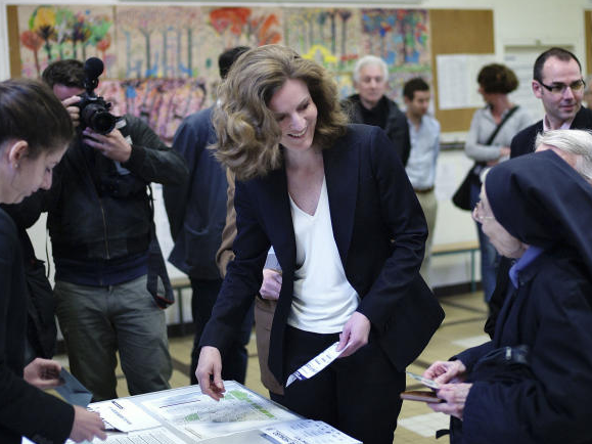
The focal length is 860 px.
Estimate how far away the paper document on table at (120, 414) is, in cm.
226.6
